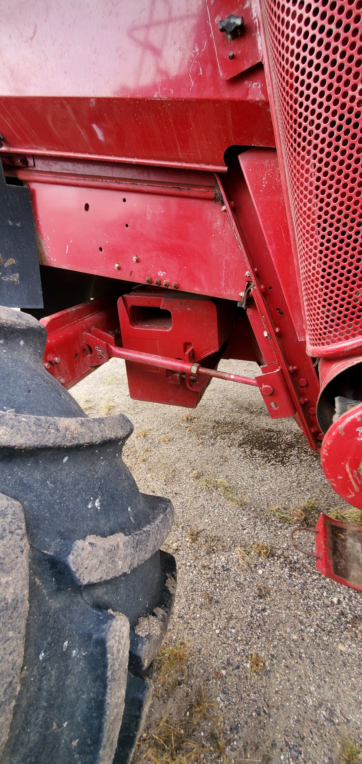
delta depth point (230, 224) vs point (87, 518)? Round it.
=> 45 centimeters farther.
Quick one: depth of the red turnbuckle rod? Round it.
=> Its depth is about 156 centimeters.
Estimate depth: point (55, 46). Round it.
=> 110 centimeters, roughly.
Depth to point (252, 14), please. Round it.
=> I'd say 92 centimeters.
